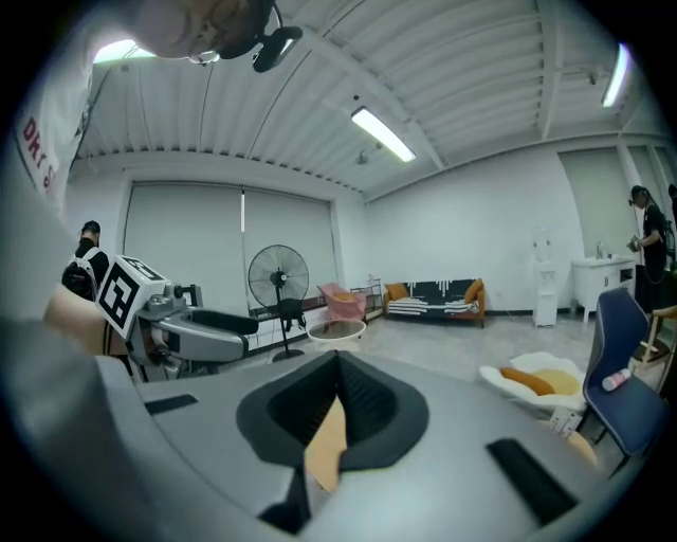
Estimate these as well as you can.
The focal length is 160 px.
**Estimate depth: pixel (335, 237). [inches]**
132.5 in

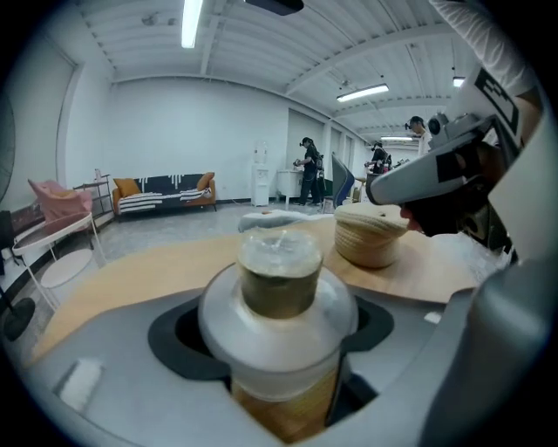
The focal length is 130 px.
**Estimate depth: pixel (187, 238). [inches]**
48.7 in

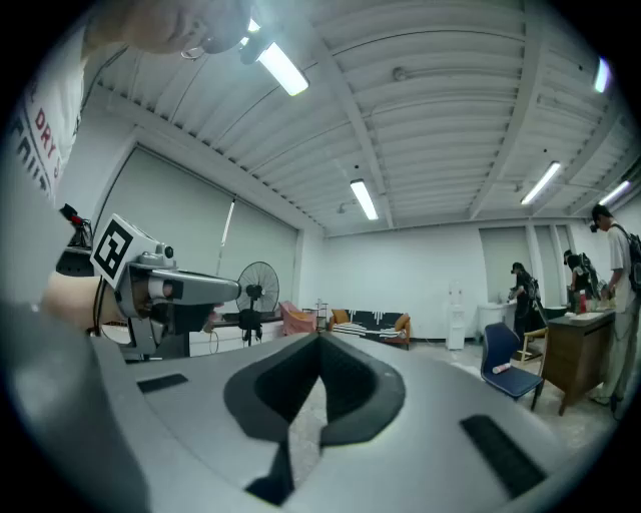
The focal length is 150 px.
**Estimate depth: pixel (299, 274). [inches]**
139.9 in

